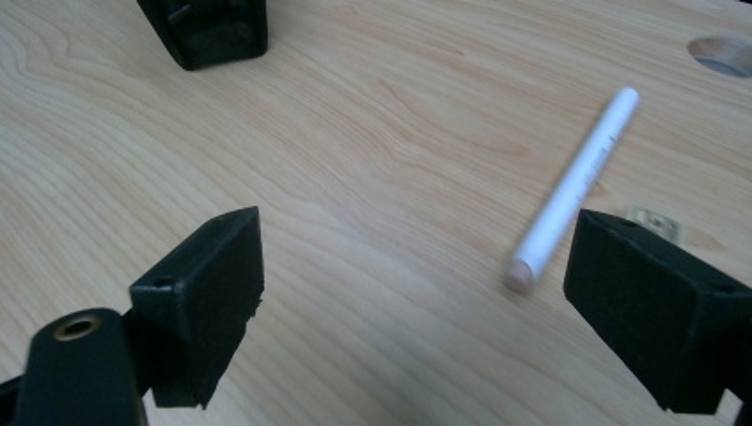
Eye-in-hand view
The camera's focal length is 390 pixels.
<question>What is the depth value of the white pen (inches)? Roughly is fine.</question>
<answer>7 inches</answer>
